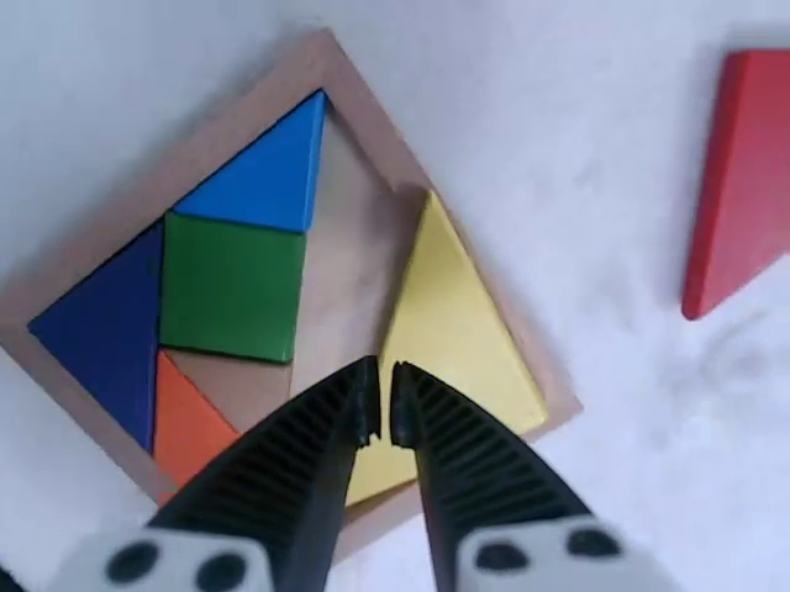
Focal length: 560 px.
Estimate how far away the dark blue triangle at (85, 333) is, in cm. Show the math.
Physical size ≈ 3.4 cm
Edge pixels: (30, 331), (156, 337)
Apparent size = sqrt((156 - 30)^2 + (337 - 331)^2) = 126 px
Depth = focal length * physical size / apparent size = 560 * 3.4 / 126 = 15.1 cm
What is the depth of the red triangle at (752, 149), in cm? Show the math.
Physical size ≈ 6.0 cm
Edge pixels: (732, 293), (767, 49)
Apparent size = sqrt((767 - 732)^2 + (293 - 49)^2) = 246 px
Depth = focal length * physical size / apparent size = 560 * 6.0 / 246 = 13.7 cm
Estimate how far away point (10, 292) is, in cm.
14.6
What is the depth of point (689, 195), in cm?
14.8
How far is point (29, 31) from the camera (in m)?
0.132
